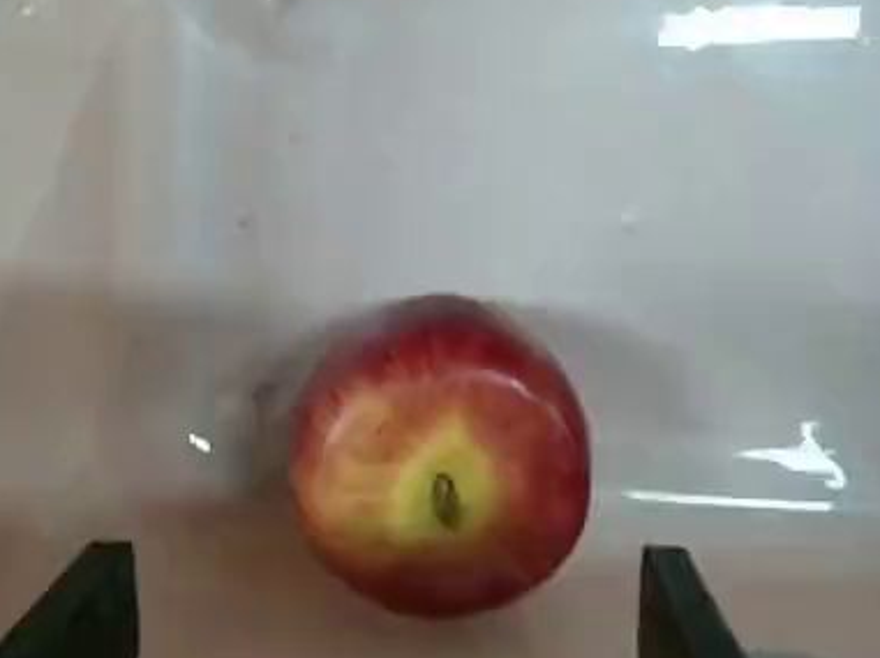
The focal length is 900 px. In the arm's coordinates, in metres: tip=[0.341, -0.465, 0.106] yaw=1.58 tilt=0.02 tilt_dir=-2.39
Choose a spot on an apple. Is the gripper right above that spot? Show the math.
Apple: at (444, 455)
Spot straight below the gripper: (409, 472)
Offset right in the picture ~ 0.008 m
Offset up in the picture ~ 0.004 m
Picture right, in the arm's axes = (cos(yaw), sin(yaw)) = (cos(1.58), sin(1.58)) = (-0.009, 1.000)
Picture up, in the arm's axes = (-sin(yaw), cos(yaw)) = (-1.000, -0.009)
Move = offset right * picture right + offset up * picture up = 0.008 * (-0.009, 1.000) + 0.004 * (-1.000, -0.009) = (-0.004, 0.008) m
Goal = tip + move = (0.341, -0.465) + (-0.004, 0.008) = (0.337, -0.457) m
Distance to move = sqrt((-0.004)**2 + 0.008**2) = 0.009 m
Lined up (within 0.02 m)? 0.009 < 0.02, so yes
